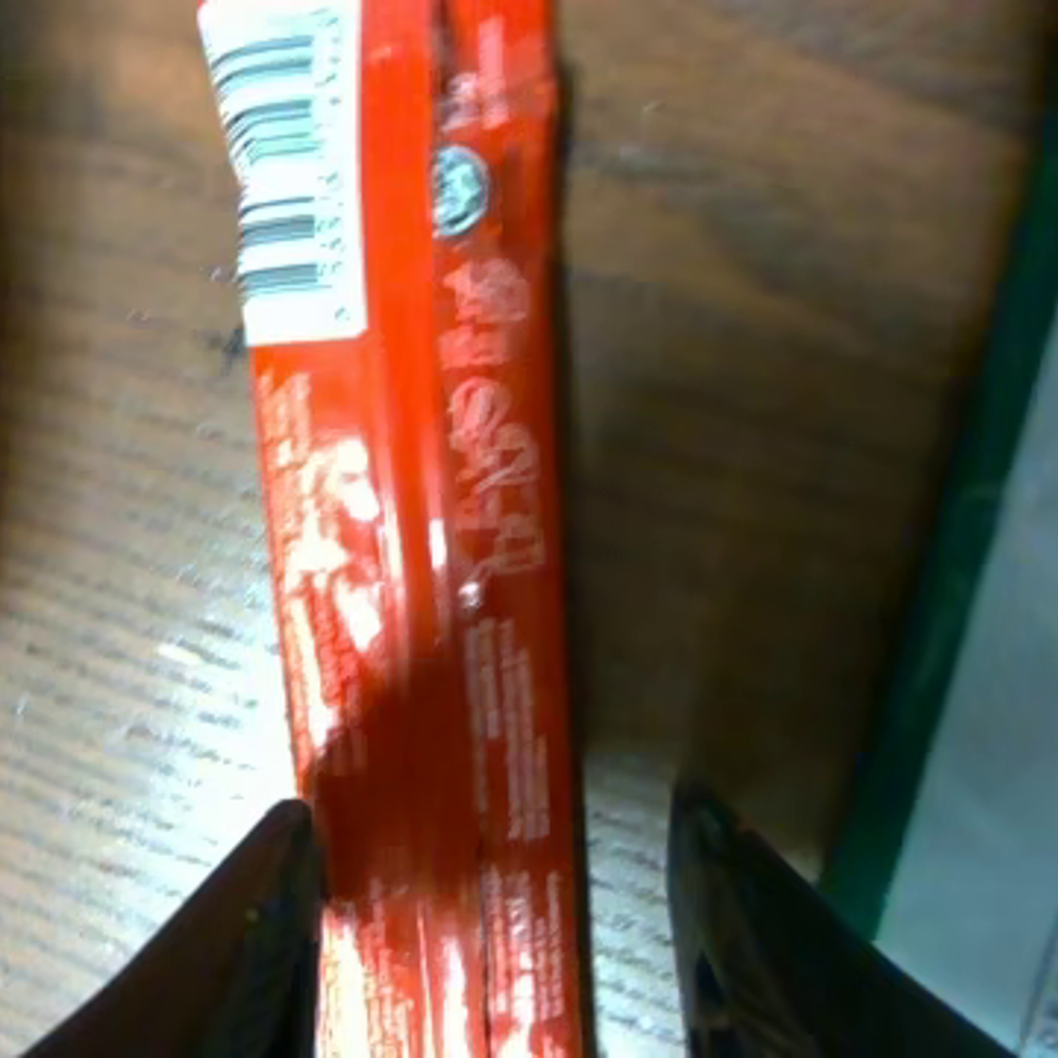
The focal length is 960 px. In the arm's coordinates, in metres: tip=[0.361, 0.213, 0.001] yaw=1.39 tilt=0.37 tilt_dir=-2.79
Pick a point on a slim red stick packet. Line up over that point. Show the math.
Slim red stick packet: at (383, 92)
Going straight down, the gripper lands at: (470, 867)
Offset right in the picture ~ -0.007 m
Offset up in the picture ~ 0.074 m
Picture right, in the arm's axes = (cos(yaw), sin(yaw)) = (cos(1.39), sin(1.39)) = (0.180, 0.984)
Picture up, in the arm's axes = (-sin(yaw), cos(yaw)) = (-0.984, 0.180)
Move = offset right * picture right + offset up * picture up = -0.007 * (0.180, 0.984) + 0.074 * (-0.984, 0.180) = (-0.074, 0.006) m
New position = tip + move = (0.361, 0.213) + (-0.074, 0.006) = (0.287, 0.219) m
Length of the move = sqrt((-0.074)**2 + 0.006**2) = 0.074 m
Lined up already (within 0.02 m)? 0.074 >= 0.02, so no
